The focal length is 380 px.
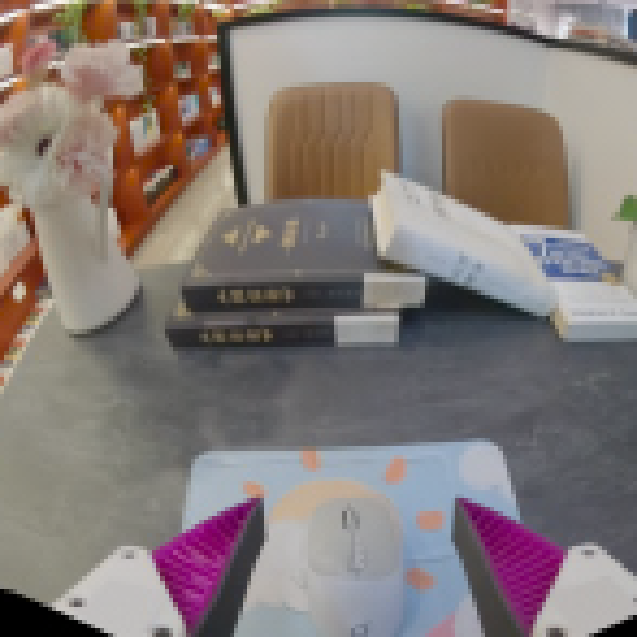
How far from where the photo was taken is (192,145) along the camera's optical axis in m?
3.257

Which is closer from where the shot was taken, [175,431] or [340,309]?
[175,431]

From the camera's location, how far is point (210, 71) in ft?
10.625

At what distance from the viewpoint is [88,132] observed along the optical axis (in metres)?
0.276

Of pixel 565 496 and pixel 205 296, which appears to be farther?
pixel 205 296

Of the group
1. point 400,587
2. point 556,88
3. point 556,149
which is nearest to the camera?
point 400,587

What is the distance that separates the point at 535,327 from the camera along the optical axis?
1.218ft

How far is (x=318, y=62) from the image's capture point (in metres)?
1.055

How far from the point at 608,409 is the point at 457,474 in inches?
7.11

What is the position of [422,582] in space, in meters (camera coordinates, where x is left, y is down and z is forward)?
(-0.066, 0.173, 0.198)

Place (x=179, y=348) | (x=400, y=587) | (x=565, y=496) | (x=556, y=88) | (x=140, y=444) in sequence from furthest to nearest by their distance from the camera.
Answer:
(x=556, y=88) → (x=179, y=348) → (x=140, y=444) → (x=565, y=496) → (x=400, y=587)

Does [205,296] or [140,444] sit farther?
[205,296]

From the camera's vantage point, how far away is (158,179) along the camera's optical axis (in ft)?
8.412

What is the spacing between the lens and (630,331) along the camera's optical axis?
335mm

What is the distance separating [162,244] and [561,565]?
2558 millimetres

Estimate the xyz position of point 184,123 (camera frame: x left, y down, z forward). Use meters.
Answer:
(1.241, -1.789, 2.950)

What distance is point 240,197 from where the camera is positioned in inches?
55.31

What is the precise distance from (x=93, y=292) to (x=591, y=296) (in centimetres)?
59.9

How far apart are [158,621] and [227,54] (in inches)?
55.64

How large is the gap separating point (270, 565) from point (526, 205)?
1047mm

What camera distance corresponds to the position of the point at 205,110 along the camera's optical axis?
134.20 inches

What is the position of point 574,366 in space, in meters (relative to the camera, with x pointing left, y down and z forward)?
(-0.262, 0.043, 0.325)

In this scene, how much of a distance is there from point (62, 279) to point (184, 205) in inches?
104.18
